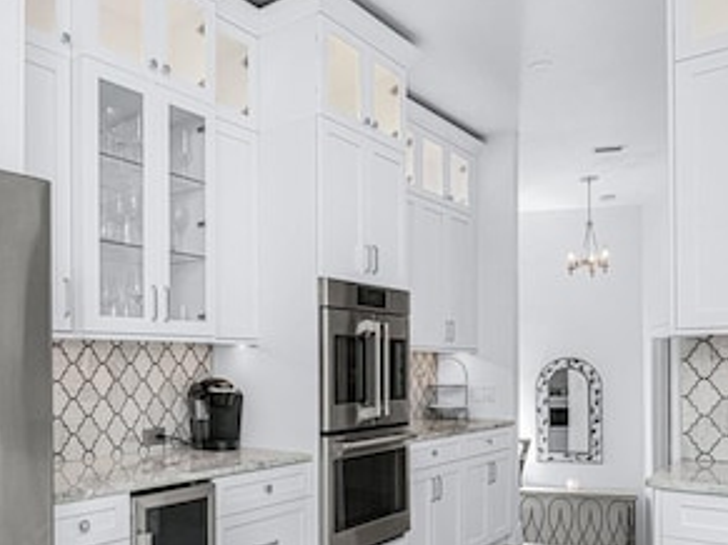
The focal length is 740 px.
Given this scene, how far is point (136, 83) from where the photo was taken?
9.78ft

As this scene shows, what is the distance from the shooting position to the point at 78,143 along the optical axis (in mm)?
2700

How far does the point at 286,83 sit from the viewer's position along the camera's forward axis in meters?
3.65

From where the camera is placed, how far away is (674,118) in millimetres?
2960

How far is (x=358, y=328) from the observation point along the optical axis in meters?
3.60

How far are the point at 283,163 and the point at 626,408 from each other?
6071 mm

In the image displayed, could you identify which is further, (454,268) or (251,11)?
(454,268)

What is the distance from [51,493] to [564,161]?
5801mm

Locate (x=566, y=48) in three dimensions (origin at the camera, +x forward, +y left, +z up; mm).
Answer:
(4445, -1084, 1209)

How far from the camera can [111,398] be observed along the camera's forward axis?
307cm

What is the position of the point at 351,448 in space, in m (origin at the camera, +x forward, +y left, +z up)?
(3.46, 0.07, -0.84)

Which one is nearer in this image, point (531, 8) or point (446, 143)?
point (531, 8)

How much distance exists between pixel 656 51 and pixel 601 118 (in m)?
1.21

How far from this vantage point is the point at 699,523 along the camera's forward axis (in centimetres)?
254

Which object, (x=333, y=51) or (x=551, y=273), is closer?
(x=333, y=51)

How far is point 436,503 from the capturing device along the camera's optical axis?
4.44 metres

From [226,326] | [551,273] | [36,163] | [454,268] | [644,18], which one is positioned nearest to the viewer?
[36,163]

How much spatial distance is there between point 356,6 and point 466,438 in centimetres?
267

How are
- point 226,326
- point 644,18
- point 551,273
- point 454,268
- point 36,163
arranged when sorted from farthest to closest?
1. point 551,273
2. point 454,268
3. point 644,18
4. point 226,326
5. point 36,163

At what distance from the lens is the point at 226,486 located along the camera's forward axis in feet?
9.40

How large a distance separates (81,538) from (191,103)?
192cm

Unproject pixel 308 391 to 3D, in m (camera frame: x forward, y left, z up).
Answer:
(3.36, 0.26, -0.55)

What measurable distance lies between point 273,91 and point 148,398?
5.24ft
